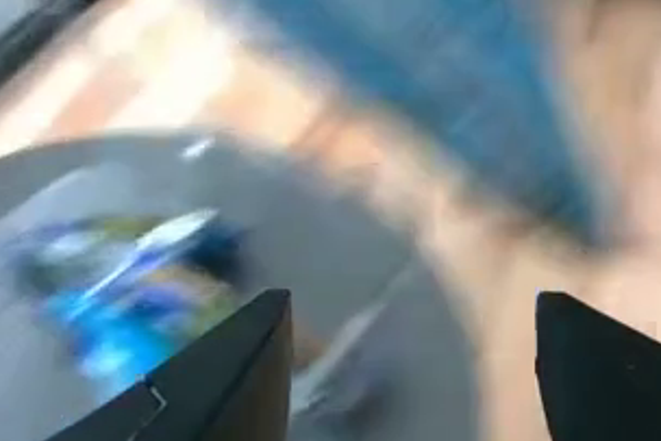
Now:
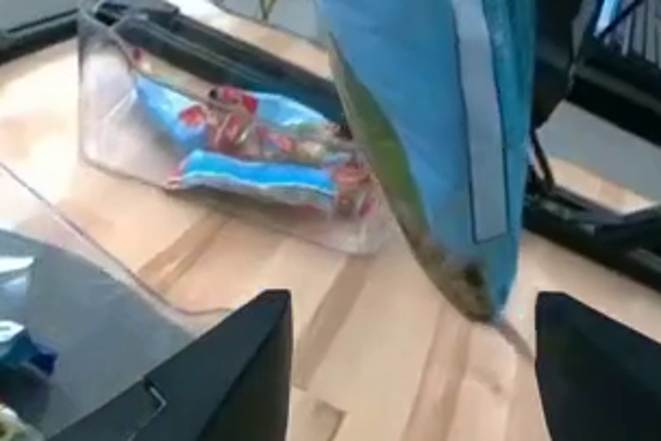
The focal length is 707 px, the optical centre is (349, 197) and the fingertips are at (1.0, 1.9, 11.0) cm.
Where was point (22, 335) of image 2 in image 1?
[213, 221]
